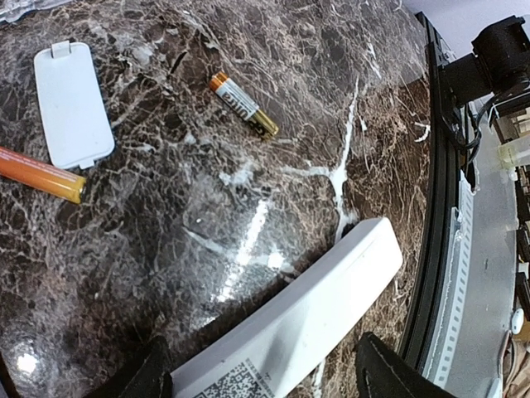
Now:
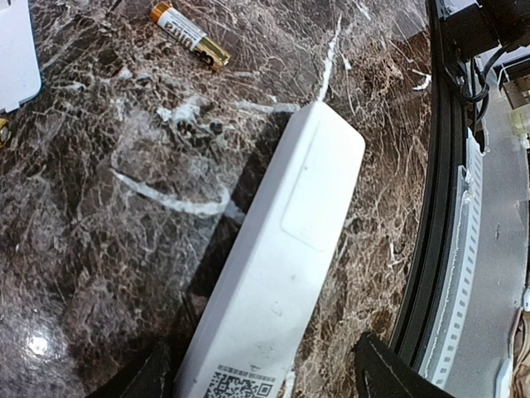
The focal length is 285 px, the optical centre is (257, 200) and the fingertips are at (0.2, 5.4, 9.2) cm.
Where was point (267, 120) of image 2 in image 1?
[304, 183]
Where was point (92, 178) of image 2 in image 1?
[167, 235]
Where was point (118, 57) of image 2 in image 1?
[182, 122]
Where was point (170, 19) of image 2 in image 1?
[228, 90]
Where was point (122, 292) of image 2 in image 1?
[192, 331]
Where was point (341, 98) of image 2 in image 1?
[359, 158]
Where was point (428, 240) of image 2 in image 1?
[425, 275]
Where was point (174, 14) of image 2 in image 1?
[232, 85]
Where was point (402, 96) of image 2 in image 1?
[406, 150]
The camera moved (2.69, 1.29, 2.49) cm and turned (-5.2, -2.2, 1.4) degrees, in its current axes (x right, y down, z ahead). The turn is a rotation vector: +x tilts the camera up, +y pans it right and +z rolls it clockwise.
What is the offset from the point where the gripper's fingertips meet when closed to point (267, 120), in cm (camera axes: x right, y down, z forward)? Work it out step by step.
In image 1: (304, 183)
Lens distortion: small
Corrected for the turn = (304, 183) rotated by (5.2, 2.2, -1.4) degrees = (315, 155)
Parallax in x = 315 - 267 = 48 px
Pixels from centre = 315 - 257 = 58 px
Depth = (focal length * move right - pixels from centre * move ahead) / parallax = (285 * 2.69 - 58 * 2.49) / 48 = (766.65 - 144.42) / 48 = 622.23 / 48 = 13.0 cm
Right of the camera = (x - centre x) * depth / focal length = (267 - 257) * 13.0 / 285 = 0.5 cm
Down from the camera = (y - centre y) * depth / focal length = (120 - 200) * 13.0 / 285 = -3.6 cm
From the fingertips = (right, down, depth) - fingertips = (0.5, -3.6, 13.0) - (0.2, 5.4, 9.2) = (0.3, -9.0, 3.8) cm
Would closing now pinch that exact spot? no
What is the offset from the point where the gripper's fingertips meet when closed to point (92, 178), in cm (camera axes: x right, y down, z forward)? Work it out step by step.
In image 1: (167, 235)
Lens distortion: too large to triangulate
Depth by eye ~ 9.1 cm
Right of the camera ~ -6.0 cm
Down from the camera ~ -0.8 cm
From the fingertips = (right, down, depth) - fingertips = (-6.0, -0.8, 9.1) - (0.2, 5.4, 9.2) = (-6.2, -6.2, -0.1) cm
Would closing now pinch that exact spot? no
